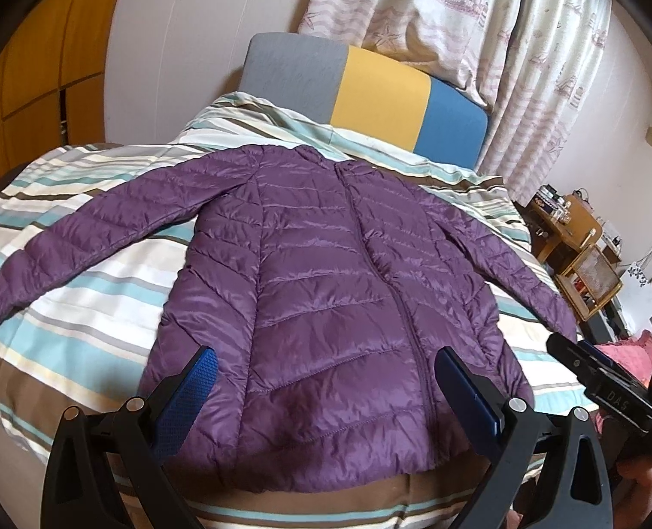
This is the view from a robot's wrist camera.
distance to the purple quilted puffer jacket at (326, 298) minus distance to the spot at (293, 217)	-11 centimetres
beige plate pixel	no beige plate in this image
